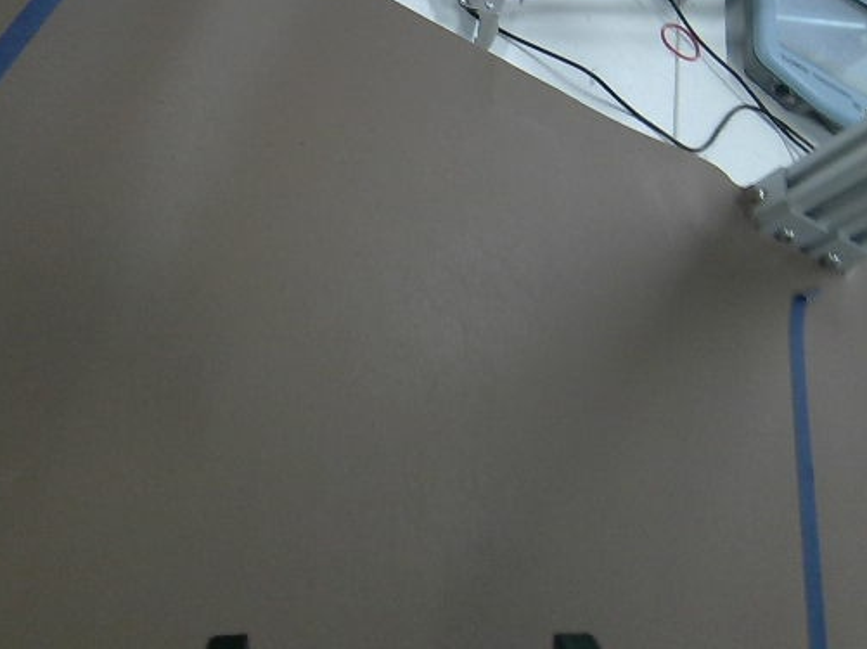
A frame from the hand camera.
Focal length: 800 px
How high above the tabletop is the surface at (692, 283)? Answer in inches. Its height is 0.0 in.
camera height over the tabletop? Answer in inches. It's 10.4 in up.
